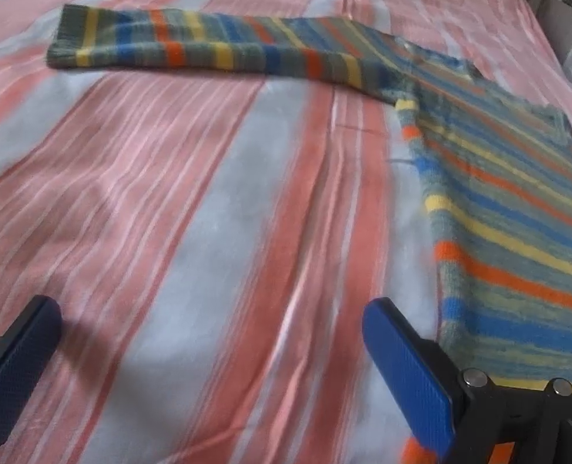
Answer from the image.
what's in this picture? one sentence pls A multicolored striped knit garment lies on pink, red and white striped fabric, with the gripper's fingers at the bottom of the frame.
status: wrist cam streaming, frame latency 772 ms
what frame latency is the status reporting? The reported frame latency is 772 ms.
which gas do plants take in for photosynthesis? Plants take in carbon dioxide for photosynthesis.
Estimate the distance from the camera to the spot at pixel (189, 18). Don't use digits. Two hundred thirty-two millimetres.
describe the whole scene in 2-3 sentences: The view looks over a wrinkled cloth with pink, red and whitish stripes. A knit garment with grey-green, blue, orange and yellow stripes lies on the right, with one sleeve stretched out to the left along the top. Dark gripper fingers poke in from the lower left and lower right, the right one with a blue face.
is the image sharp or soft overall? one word Soft
